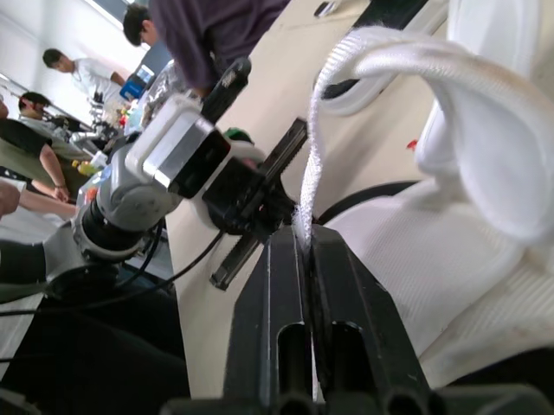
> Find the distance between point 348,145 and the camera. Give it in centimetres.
26.9 cm.
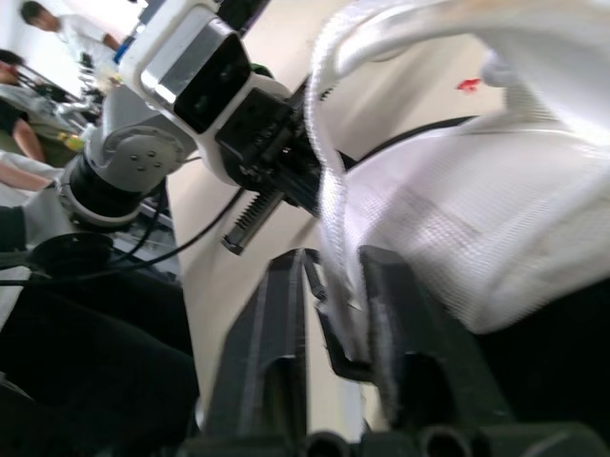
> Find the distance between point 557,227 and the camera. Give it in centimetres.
7.2 cm.
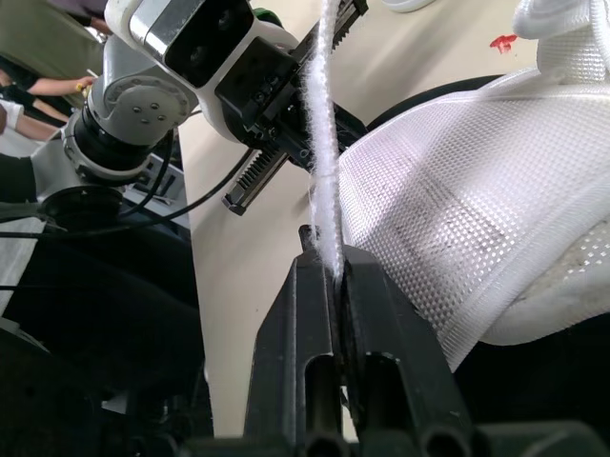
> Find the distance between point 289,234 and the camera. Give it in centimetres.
23.4 cm.
